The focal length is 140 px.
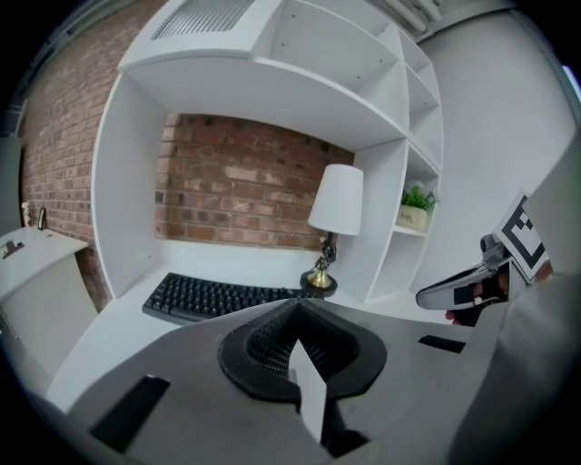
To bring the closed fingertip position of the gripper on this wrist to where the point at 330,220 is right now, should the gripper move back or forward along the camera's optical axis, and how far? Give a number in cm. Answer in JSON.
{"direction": "forward", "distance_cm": 22.2}

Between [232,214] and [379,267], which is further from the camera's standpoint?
[232,214]

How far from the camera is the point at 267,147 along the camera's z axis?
450 mm

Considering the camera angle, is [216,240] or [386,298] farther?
[216,240]

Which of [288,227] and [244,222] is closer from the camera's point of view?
[244,222]

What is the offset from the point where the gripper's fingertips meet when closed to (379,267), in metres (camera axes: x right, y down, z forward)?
(0.233, 0.049, 0.236)

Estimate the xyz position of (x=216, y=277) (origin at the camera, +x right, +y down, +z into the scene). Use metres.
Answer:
(-0.263, 0.158, 0.419)

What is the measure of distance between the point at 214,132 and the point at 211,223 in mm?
335

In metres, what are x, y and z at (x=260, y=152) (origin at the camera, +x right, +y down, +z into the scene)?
(-0.118, -0.285, 0.449)

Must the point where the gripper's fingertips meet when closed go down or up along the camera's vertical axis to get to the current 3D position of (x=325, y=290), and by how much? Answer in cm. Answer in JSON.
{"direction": "down", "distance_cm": 12.6}

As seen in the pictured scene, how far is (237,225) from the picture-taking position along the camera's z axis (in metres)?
0.500

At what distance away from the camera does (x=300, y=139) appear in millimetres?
469

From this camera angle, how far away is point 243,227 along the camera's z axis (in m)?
0.508

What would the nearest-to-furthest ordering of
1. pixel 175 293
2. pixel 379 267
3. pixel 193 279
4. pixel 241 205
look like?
pixel 175 293, pixel 193 279, pixel 379 267, pixel 241 205

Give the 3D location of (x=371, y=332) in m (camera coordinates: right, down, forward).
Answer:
(0.038, 0.049, 0.052)

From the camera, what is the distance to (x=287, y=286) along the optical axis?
429 mm

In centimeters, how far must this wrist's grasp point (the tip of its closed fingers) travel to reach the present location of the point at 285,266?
40.1

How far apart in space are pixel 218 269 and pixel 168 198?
0.327 meters

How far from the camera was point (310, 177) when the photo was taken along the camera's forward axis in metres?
0.524

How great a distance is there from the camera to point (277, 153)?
465mm

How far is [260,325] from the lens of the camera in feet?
0.206

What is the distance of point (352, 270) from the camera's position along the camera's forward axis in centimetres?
44.1

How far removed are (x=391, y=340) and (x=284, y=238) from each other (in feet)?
1.734

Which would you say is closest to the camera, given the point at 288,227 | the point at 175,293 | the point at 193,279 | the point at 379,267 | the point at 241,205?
the point at 175,293

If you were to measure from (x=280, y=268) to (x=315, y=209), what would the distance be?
0.847 feet

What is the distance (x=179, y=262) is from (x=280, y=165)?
1.636 ft

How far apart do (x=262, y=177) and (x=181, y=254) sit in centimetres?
39.7
